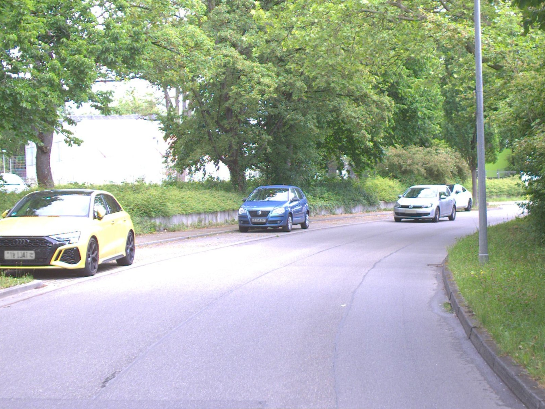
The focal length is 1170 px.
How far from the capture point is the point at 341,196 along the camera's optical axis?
5318 cm

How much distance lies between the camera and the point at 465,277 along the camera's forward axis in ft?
58.9

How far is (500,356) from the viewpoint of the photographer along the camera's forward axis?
1005 cm

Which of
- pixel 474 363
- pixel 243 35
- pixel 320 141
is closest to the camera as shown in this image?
pixel 474 363

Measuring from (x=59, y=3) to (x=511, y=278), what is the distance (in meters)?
16.0

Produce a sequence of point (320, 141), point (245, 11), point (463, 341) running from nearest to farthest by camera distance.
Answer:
point (463, 341) → point (245, 11) → point (320, 141)

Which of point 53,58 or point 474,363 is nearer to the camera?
point 474,363

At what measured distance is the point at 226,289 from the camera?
17442 mm

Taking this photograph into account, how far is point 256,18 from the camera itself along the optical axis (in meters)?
42.3

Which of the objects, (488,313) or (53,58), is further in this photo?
(53,58)

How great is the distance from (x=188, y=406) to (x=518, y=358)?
3.02 metres

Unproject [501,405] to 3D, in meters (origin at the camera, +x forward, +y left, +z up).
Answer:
(8.38, -1.64, -1.43)

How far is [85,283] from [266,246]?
11641mm

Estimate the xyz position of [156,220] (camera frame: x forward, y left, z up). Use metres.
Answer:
(35.09, 3.50, -0.47)

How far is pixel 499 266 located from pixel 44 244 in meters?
7.21

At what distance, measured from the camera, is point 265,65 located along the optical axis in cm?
4062

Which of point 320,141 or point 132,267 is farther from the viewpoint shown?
point 320,141

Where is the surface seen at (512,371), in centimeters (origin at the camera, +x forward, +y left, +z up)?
(919, -189, -130)

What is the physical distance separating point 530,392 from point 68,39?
2237 centimetres

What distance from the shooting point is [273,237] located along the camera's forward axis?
32.8 metres

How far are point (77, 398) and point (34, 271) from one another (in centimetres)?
1031

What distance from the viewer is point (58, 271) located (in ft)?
60.5

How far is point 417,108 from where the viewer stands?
2145 inches
